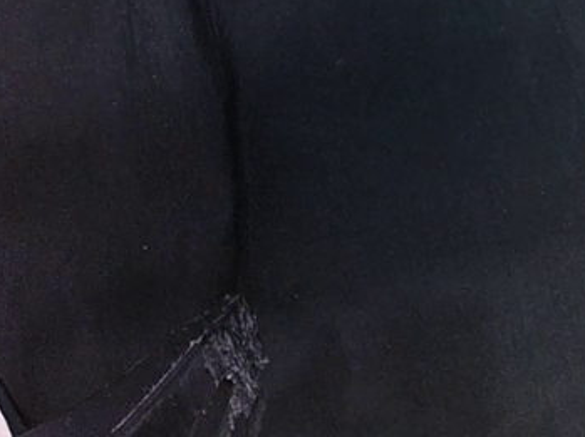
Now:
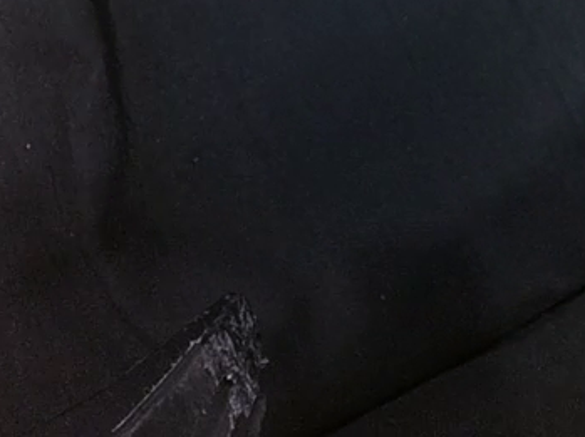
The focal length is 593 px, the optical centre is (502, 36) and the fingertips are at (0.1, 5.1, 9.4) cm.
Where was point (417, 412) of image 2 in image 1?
out of view
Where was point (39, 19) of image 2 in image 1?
[178, 149]
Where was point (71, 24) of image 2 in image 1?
[208, 162]
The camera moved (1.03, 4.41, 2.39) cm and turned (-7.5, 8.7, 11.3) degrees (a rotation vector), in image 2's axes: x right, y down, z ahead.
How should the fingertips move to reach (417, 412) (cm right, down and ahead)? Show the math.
Same point in image 1: out of view, so can't triangulate
Estimated depth ~ 15.0 cm
Right of the camera ~ -2.5 cm
Down from the camera ~ 11.2 cm
Offset = (right, down, depth) - fingertips = (-2.5, 11.2, 15.0) - (0.1, 5.1, 9.4) = (-2.6, 6.1, 5.6) cm
Between the fingers? no
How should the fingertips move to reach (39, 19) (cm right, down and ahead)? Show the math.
Same point in image 1: (178, 149)
Lens distortion: too large to triangulate
Estimated depth ~ 14.6 cm
Right of the camera ~ -14.5 cm
Down from the camera ~ -0.5 cm
Offset = (right, down, depth) - fingertips = (-14.5, -0.5, 14.6) - (0.1, 5.1, 9.4) = (-14.6, -5.6, 5.2) cm
Between the fingers? no
